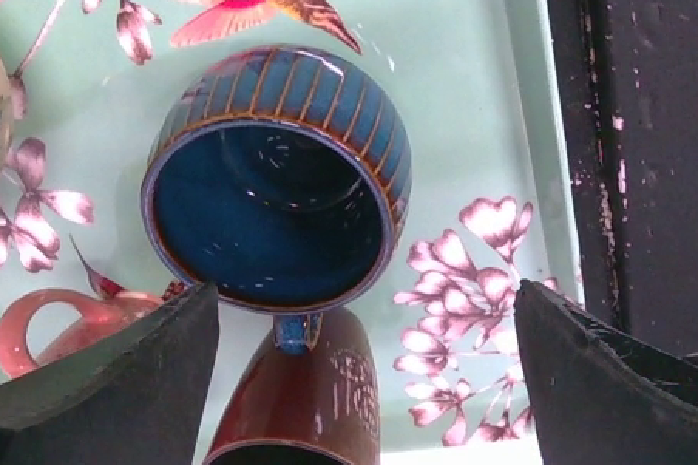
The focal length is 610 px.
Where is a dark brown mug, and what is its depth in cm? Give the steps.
Pixel: (292, 464)
Opposite edges: (212, 441), (379, 421)
Span in the image = √((379 − 212)² + (441 − 421)²) = 168 px
Physical span ≈ 6.4 cm
Distance = focal length × physical span / span in the image = 610 × 6.4 / 168 = 23.2 cm
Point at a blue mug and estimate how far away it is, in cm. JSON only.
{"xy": [274, 195], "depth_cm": 24.6}
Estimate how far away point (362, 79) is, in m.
0.198
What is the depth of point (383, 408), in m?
0.327
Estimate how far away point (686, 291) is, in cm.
26.9
